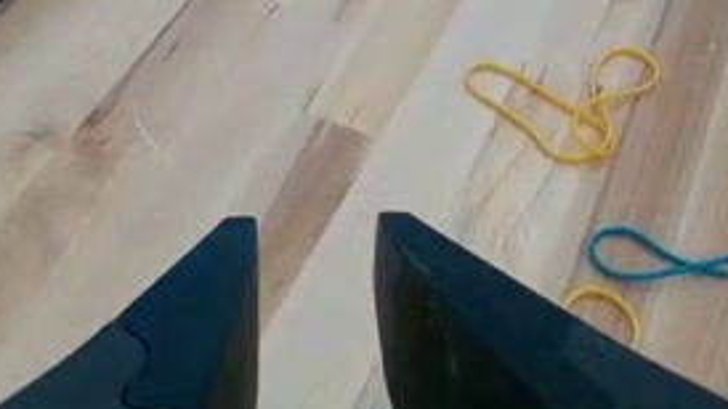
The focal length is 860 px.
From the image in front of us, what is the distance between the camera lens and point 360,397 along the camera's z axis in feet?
1.108

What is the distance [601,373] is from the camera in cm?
7.2

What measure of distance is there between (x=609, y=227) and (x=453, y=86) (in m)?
0.099

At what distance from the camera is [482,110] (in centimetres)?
42.0

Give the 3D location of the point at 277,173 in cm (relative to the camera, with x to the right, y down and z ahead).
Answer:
(-4.0, -1.4, 39.3)

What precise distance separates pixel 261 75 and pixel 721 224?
0.709 feet

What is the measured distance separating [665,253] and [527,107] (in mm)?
91

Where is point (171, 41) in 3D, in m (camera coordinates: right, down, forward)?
(-0.101, -0.085, 0.437)

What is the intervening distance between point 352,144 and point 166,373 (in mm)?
340

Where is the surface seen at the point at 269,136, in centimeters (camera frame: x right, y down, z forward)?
(-4.5, -3.2, 40.5)

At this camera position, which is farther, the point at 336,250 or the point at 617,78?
the point at 617,78

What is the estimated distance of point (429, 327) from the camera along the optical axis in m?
0.087

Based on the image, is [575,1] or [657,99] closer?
[657,99]

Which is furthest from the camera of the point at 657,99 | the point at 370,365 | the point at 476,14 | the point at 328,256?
the point at 476,14

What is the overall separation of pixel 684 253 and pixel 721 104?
0.089 meters

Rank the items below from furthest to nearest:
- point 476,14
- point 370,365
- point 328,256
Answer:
point 476,14, point 328,256, point 370,365

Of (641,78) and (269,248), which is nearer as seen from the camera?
(269,248)

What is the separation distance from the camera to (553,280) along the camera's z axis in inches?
14.58

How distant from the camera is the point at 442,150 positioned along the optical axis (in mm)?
405

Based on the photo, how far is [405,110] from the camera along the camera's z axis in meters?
0.418

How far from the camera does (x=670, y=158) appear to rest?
16.05 inches

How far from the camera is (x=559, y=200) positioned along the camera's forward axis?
1.285 feet

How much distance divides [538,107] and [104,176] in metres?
0.207
